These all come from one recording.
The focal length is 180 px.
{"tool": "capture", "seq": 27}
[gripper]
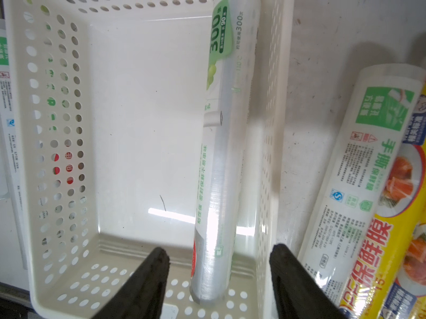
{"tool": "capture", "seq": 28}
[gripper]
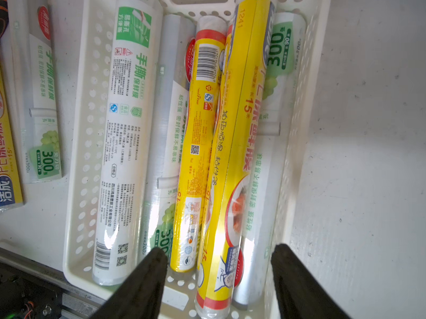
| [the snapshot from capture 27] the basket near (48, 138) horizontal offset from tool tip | Left: 19.4cm. |
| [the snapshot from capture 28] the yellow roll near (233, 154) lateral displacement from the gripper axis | Right: 1.3cm. |
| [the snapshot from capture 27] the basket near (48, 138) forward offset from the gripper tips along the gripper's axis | 12.8cm. |
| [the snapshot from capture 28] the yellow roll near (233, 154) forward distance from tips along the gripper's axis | 9.4cm. |
